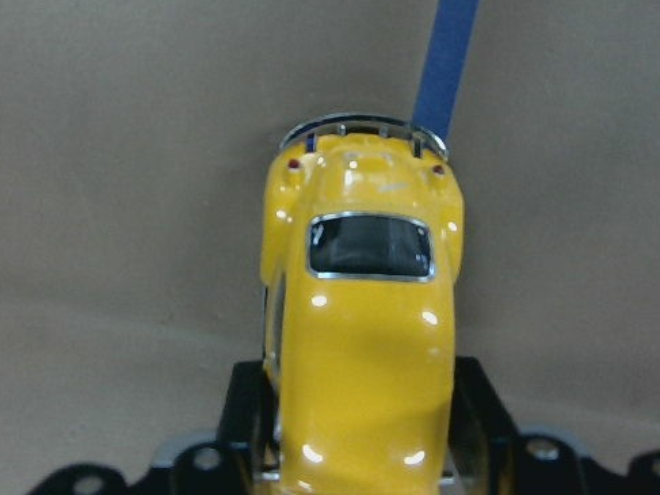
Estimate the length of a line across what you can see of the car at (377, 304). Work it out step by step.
True size ≈ 4.3 cm
Edge pixels: (264, 301), (453, 307)
Size in the image = √((453 - 264)² + (307 - 301)²) = 189 px
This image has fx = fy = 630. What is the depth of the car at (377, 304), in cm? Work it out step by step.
Depth = focal length × true size / size in the image = 630 × 4.3 / 189 = 14.3 cm
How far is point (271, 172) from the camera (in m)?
0.15
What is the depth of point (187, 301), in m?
0.17
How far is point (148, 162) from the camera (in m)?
0.17
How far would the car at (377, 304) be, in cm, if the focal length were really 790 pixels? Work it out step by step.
Depth = focal length × true size / size in the image = 790 × 4.3 / 189 = 18.0 cm
